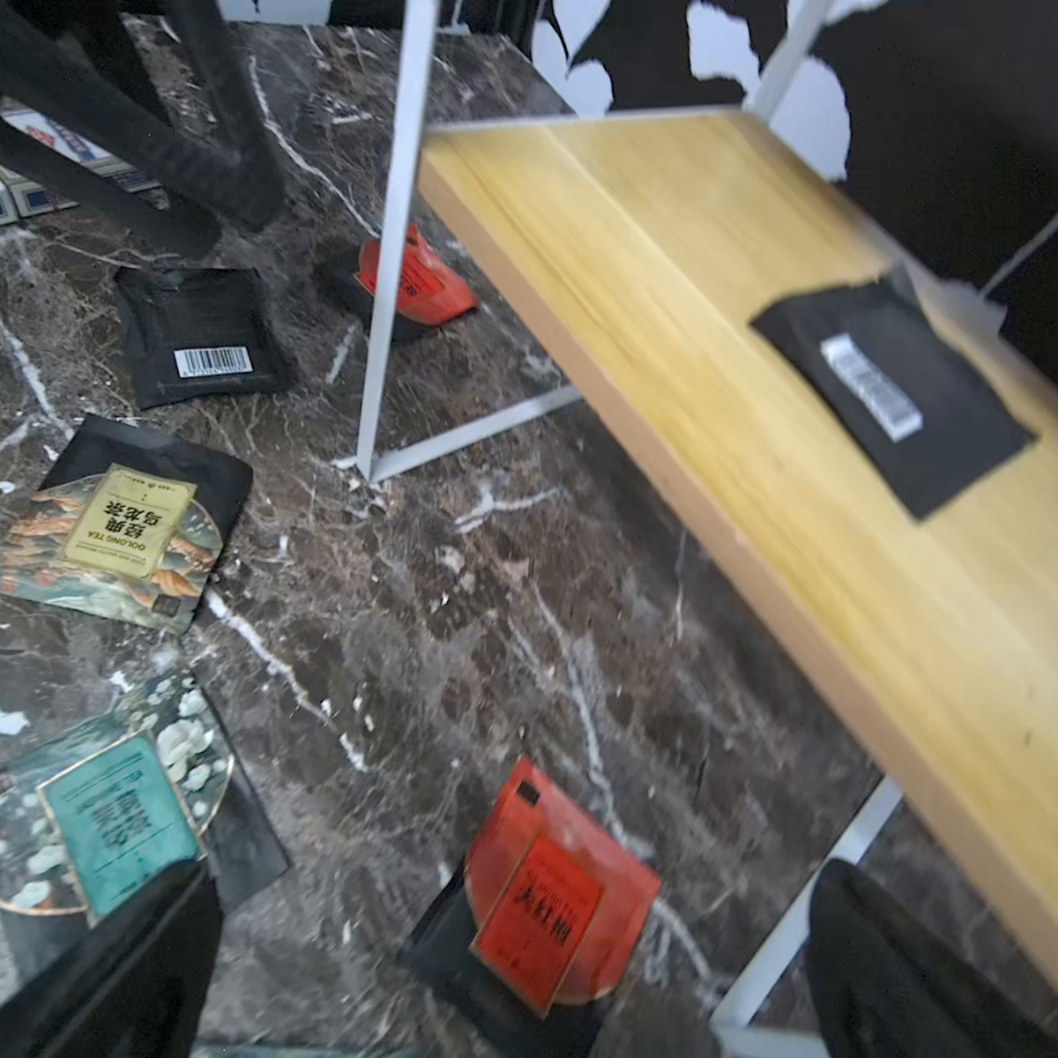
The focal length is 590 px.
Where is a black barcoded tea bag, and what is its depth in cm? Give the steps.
Position in the image: (925, 416)
Endpoints: (821, 290), (972, 482)
Apparent span = sqrt((972 - 821)**2 + (482 - 290)**2) = 244 px
Actual span ~ 7.6 cm
Distance = focal length * actual span / apparent span = 590 * 7.6 / 244 = 18.4 cm
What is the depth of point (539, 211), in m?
0.19
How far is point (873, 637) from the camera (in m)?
0.14
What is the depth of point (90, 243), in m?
0.34
